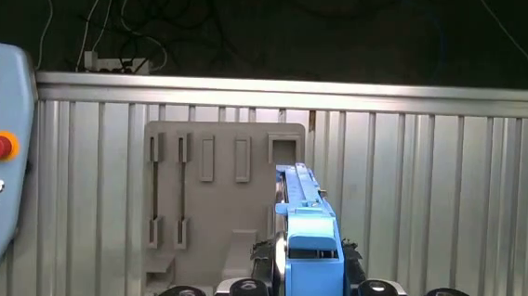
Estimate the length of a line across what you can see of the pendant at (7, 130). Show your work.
Real size ~ 24.9 cm
Edge pixels: (7, 45), (7, 244)
Size in pixels = 244 - 45 = 199 px
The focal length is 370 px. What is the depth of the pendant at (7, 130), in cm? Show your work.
Depth = focal length * real size / size in pixels = 370 * 24.9 / 199 = 46.3 cm
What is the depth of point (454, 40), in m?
1.322
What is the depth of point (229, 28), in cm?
132.3
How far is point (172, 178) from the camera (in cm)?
47.7
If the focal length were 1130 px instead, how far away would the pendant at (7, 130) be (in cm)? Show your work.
Depth = focal length * real size / size in pixels = 1130 * 24.9 / 199 = 141.4 cm
